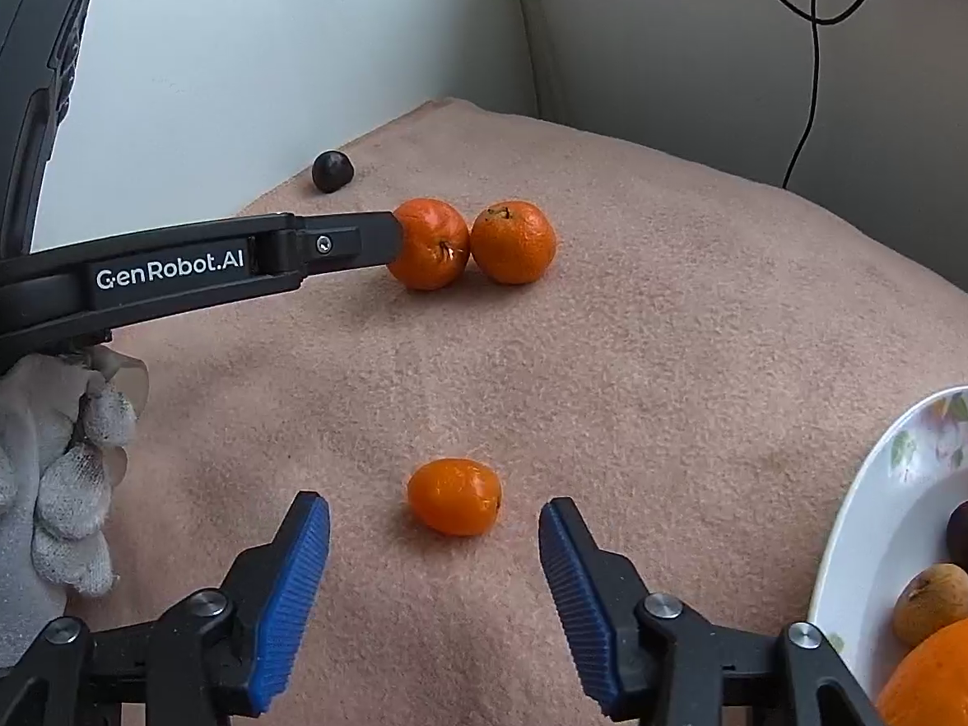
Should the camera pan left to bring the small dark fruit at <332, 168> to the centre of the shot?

Yes

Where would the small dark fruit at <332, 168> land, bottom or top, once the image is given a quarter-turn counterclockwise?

Bottom

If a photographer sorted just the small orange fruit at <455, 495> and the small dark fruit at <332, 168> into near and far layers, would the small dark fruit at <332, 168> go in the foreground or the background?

The background

